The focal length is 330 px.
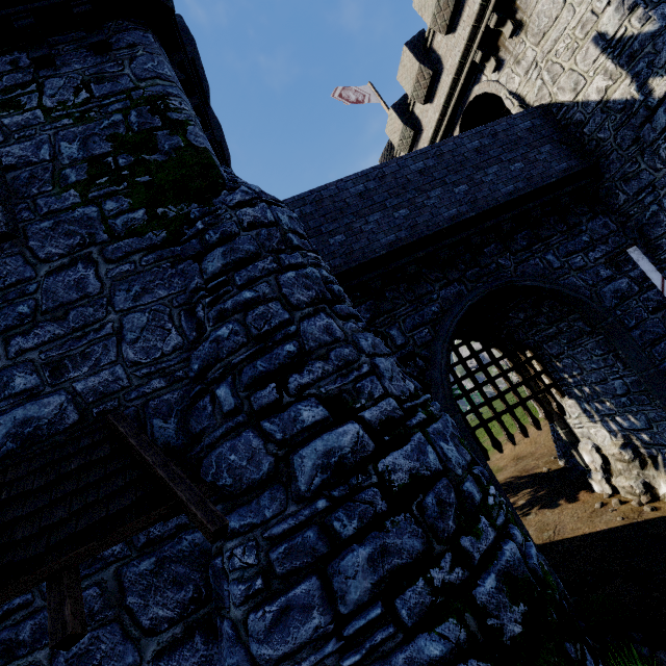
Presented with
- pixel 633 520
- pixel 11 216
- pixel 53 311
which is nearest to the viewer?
pixel 53 311

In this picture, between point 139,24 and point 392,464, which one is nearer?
point 392,464

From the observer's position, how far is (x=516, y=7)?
31.9 feet

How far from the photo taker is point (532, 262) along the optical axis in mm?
8961

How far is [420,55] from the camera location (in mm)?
12820

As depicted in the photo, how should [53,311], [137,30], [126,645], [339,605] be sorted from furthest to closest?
1. [137,30]
2. [53,311]
3. [126,645]
4. [339,605]

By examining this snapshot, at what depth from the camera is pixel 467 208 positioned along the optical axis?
29.0 ft

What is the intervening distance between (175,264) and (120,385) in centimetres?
183

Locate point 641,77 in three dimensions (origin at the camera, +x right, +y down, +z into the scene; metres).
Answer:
(7.26, -6.01, 7.84)

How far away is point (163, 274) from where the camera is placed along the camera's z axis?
15.9ft

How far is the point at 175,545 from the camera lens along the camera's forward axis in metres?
3.80

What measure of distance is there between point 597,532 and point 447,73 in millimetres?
15699

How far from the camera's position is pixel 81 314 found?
15.1ft

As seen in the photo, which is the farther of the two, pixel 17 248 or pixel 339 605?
pixel 17 248

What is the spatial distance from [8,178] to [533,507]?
16682mm

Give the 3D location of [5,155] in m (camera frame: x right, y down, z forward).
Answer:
(-5.27, -2.86, 5.36)

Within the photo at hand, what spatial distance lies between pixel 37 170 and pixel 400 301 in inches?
290

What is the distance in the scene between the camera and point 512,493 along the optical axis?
46.2ft

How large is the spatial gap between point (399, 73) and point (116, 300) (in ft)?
49.6

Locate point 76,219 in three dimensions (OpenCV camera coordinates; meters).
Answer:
(-3.90, -1.73, 5.06)

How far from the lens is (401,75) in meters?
13.9

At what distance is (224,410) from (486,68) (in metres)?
14.0

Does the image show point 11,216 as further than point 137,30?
No
